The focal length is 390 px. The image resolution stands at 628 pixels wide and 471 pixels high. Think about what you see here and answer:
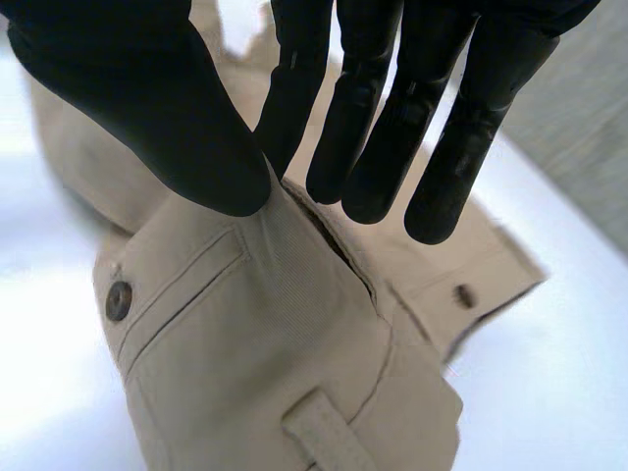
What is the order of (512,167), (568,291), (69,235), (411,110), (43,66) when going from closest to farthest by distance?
(43,66) < (411,110) < (69,235) < (568,291) < (512,167)

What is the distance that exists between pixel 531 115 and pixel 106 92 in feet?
2.46

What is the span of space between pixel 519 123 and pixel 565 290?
352mm

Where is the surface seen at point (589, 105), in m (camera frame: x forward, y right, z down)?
(0.594, 0.433, -0.197)

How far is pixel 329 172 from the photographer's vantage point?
14.5 centimetres

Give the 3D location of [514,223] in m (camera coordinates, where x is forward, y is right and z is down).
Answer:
(0.505, 0.268, -0.012)

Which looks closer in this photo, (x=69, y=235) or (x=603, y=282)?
(x=69, y=235)

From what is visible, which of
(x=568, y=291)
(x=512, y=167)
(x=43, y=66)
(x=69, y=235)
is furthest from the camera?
(x=512, y=167)

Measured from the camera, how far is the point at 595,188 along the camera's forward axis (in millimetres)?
604

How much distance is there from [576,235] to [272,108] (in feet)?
1.92

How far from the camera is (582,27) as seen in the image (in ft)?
1.93

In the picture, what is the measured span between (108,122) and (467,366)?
0.32 meters

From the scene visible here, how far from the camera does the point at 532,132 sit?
66.4 cm

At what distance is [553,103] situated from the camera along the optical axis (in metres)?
0.63

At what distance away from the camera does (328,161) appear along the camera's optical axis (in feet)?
0.48

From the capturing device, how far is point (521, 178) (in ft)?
2.03

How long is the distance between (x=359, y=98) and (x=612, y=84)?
632 millimetres

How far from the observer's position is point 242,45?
475 millimetres

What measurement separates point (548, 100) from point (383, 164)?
0.66 metres

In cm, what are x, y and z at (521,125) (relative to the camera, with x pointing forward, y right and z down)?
(67.7, 37.2, -18.9)

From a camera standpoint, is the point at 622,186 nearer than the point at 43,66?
No

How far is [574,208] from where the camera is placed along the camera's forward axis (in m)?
0.62

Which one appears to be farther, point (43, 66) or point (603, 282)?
point (603, 282)
